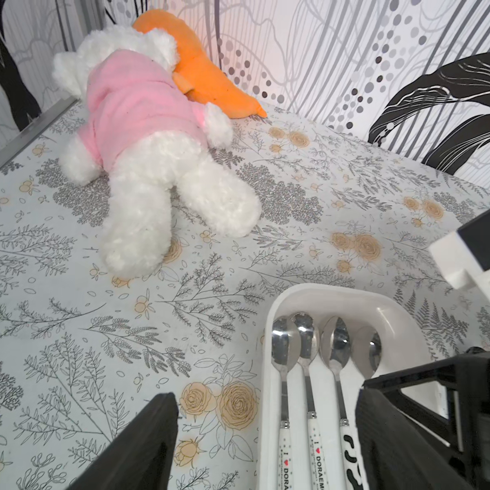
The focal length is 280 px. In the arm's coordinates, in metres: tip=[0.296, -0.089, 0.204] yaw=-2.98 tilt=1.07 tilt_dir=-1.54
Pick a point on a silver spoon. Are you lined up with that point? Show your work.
Silver spoon: at (335, 339)
Going straight down, the gripper lands at: (215, 427)
Offset right in the picture: about 0.118 m
Offset up in the picture: about 0.074 m
Picture right, in the arm's axes = (cos(yaw), sin(yaw)) = (cos(-2.98), sin(-2.98)) = (-0.987, -0.161)
Picture up, in the arm's axes = (-sin(yaw), cos(yaw)) = (0.161, -0.987)
Move = offset right * picture right + offset up * picture up = 0.118 * (-0.987, -0.161) + 0.074 * (0.161, -0.987) = (-0.105, -0.092) m
New position = tip + move = (0.296, -0.089) + (-0.105, -0.092) = (0.191, -0.181) m
Length of the move = sqrt((-0.105)^2 + (-0.092)^2) = 0.140 m
Lined up (within 0.02 m)? 0.140 >= 0.02, so no
